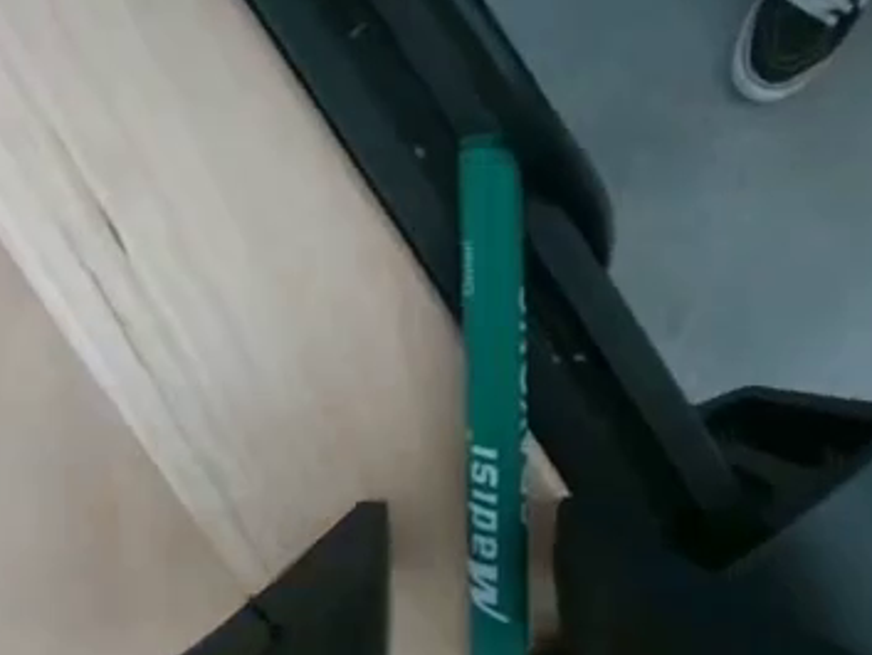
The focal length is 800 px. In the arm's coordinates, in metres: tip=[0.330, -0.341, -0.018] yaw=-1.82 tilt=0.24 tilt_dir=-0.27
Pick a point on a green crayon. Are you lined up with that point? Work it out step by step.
Green crayon: pixel (487, 456)
Going straight down, the gripper lands at: (475, 542)
Gap right in the picture: about -0.001 m
Gap up in the picture: about 0.016 m
Picture right, in the arm's axes = (cos(yaw), sin(yaw)) = (cos(-1.82), sin(-1.82)) = (-0.247, -0.969)
Picture up, in the arm's axes = (-sin(yaw), cos(yaw)) = (0.969, -0.247)
Move = gap right * picture right + gap up * picture up = -0.001 * (-0.247, -0.969) + 0.016 * (0.969, -0.247) = (0.016, -0.003) m
New position = tip + move = (0.330, -0.341) + (0.016, -0.003) = (0.346, -0.344) m
Length of the move = sqrt(0.016^2 + (-0.003)^2) = 0.016 m
Lined up (within 0.02 m)? 0.016 < 0.02, so yes
